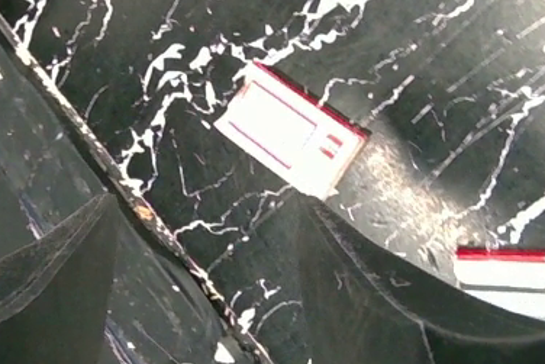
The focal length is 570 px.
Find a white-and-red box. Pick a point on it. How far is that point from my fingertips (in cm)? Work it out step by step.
Where the fingertips would meet: at (205, 209), depth ≈ 14.9 cm
White-and-red box: at (294, 135), depth ≈ 27.6 cm
Ahead = object depth - fingertip depth = 27.6 - 14.9 = 12.7 cm
Right of the fingertips ≈ 4.2 cm
Down from the fingertips ≈ -1.9 cm
Distance = sqrt(ahead^2 + right^2 + down^2) = sqrt(12.7^2 + 4.2^2 + (-1.9)^2) = 13.5 cm
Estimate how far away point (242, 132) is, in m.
0.290
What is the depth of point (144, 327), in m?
0.353
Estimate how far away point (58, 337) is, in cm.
9.3
